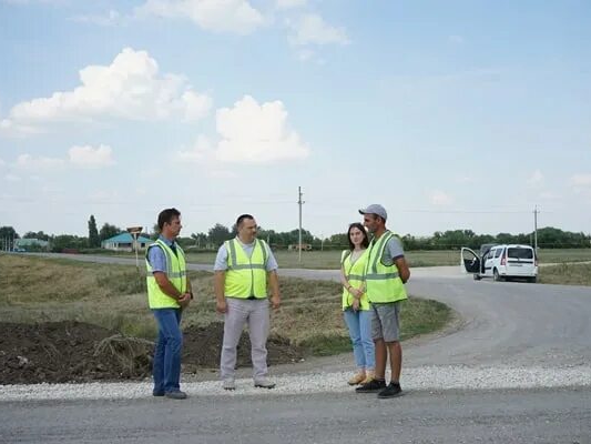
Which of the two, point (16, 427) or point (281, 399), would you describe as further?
point (281, 399)

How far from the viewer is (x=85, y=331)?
11921mm

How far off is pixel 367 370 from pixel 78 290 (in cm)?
3292

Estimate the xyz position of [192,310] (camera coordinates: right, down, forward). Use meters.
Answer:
(-3.11, 2.66, 21.60)

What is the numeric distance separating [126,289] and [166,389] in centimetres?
2744

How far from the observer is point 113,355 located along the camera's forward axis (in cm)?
929

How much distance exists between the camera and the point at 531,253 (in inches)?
1184

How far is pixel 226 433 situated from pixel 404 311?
1171cm

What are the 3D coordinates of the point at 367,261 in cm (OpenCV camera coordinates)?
(77, 42, 761)

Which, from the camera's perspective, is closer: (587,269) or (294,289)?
(294,289)

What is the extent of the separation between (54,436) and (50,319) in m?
13.0

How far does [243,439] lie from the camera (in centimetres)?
561

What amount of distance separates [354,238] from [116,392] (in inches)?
123

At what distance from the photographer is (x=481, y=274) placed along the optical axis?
32.3m

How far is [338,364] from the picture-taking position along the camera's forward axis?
1022 centimetres

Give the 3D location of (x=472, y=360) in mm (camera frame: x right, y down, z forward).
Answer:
(2534, 1972, 10156)

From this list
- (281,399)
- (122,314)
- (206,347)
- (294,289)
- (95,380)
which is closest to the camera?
(281,399)

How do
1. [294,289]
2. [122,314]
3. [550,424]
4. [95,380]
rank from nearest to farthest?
1. [550,424]
2. [95,380]
3. [122,314]
4. [294,289]

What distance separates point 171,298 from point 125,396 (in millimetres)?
1085

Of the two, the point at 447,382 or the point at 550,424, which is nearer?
the point at 550,424

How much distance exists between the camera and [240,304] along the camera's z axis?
25.7 feet

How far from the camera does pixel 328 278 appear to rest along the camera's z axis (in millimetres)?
30244

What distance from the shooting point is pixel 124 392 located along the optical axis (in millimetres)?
7528
